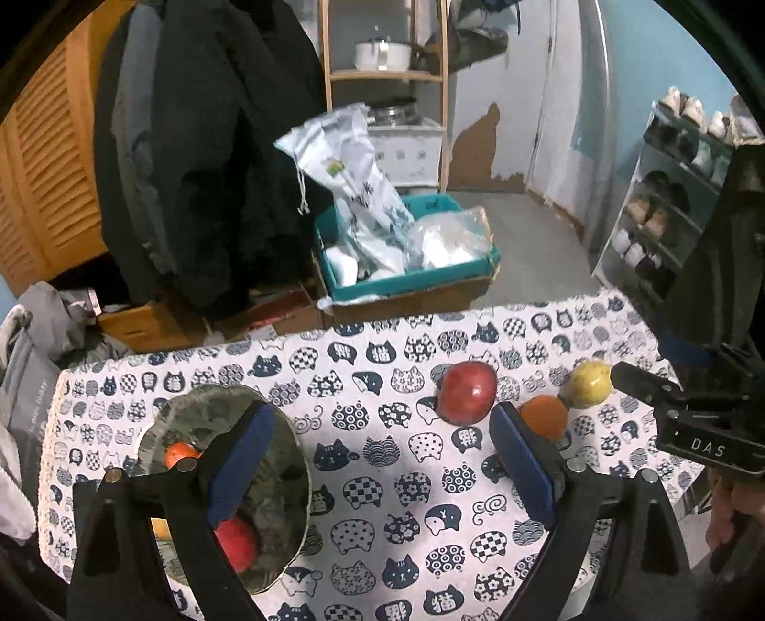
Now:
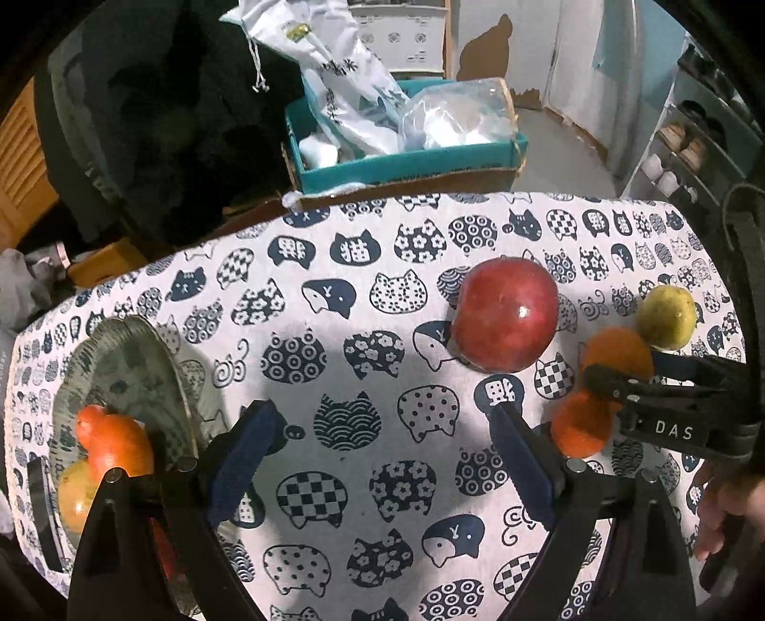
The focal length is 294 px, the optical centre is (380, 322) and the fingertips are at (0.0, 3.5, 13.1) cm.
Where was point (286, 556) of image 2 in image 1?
[347, 527]
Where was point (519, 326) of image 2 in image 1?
[473, 400]
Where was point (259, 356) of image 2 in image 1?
[329, 415]
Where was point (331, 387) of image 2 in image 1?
[371, 432]
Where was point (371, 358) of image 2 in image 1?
[393, 417]
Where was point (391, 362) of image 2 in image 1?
[404, 420]
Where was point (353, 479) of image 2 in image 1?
[385, 482]
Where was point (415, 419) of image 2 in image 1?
[418, 450]
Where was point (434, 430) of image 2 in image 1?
[429, 456]
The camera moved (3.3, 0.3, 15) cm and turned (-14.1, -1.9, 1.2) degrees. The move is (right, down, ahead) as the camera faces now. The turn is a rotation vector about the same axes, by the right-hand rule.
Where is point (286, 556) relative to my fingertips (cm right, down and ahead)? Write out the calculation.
Same point in image 1: (347, 527)
Lens distortion: too large to triangulate
Estimated depth ~ 11.9 cm
Right of the camera ~ -5.2 cm
Down from the camera ~ 13.1 cm
From the fingertips = (right, down, depth) - fingertips = (-5.2, 13.1, 11.9) - (0.0, 3.5, 13.1) = (-5.2, 9.6, -1.2) cm
Would the fingertips close on that exact spot? no
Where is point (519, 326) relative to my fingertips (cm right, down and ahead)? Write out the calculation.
Same point in image 1: (473, 400)
Lens distortion: small
Corrected for the turn = (473, 400) rotated by (14.1, 1.9, -1.2) degrees = (481, 324)
Disparity in x = 481 - 519 = -38 px
Pixels from centre = 481 - 380 = 101 px
Depth = (focal length * move right - pixels from centre * move ahead) / disparity = (294 * 3.3 - 101 * 15) / (-38) = (970.2 - 1515) / (-38) = -544.8 / (-38) = 14.3 cm
Right of the camera ~ 7.3 cm
Down from the camera ~ 0.2 cm
From the fingertips = (right, down, depth) - fingertips = (7.3, 0.2, 14.3) - (0.0, 3.5, 13.1) = (7.3, -3.3, 1.2) cm
Would the fingertips close on that exact spot? no
